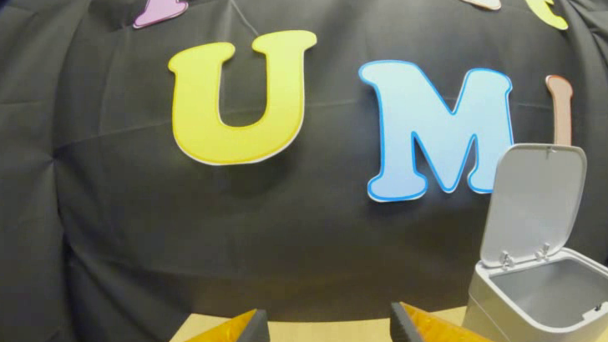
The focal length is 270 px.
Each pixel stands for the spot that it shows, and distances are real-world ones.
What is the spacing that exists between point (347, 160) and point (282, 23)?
38.7cm

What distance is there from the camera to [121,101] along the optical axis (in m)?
0.54

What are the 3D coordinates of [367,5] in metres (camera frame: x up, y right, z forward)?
(0.447, 0.134, 0.502)

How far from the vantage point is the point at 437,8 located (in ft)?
1.59

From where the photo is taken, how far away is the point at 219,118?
0.54 meters

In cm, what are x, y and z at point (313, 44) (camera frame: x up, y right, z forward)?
(31.1, 1.5, 51.9)

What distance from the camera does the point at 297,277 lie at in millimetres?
563

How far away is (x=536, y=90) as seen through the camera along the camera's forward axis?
474 mm

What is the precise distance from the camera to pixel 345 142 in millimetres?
533

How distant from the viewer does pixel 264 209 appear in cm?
55.0

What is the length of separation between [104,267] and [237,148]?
1.877 feet

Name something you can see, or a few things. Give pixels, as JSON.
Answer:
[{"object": "bin", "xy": [546, 303]}]

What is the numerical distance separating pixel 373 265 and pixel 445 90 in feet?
1.57

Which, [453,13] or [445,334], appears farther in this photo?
[453,13]

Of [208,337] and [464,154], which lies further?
[464,154]

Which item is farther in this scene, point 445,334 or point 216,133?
point 216,133

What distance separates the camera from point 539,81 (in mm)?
470

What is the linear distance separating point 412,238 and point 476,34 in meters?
0.60
